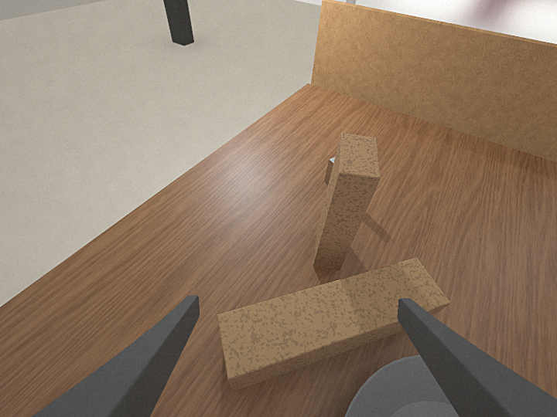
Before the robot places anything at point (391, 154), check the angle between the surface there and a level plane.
0 degrees
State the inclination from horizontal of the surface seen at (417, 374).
39 degrees
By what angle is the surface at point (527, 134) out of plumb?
0 degrees
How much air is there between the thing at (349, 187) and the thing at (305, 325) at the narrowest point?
1.2 in
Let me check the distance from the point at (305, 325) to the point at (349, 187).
4.5 in
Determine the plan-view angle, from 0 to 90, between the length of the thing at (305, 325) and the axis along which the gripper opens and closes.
19 degrees
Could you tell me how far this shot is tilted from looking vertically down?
41 degrees
